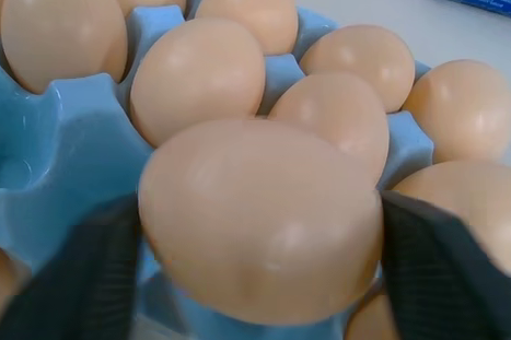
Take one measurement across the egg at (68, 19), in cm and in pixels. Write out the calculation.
Actual size ≈ 3.8 cm
Opposite edges: (3, 30), (121, 12)
Size in the image = √((121 − 3)² + (30 − 12)²) = 119 px
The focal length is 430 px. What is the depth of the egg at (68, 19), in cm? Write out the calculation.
Distance from the camera = focal length × actual size / size in the image = 430 × 3.8 / 119 = 13.7 cm
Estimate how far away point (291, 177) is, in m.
0.084
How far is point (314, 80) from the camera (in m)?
0.136
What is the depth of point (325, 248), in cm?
8.1
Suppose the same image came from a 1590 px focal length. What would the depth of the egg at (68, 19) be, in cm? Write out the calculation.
Distance from the camera = focal length × actual size / size in the image = 1590 × 3.8 / 119 = 50.8 cm
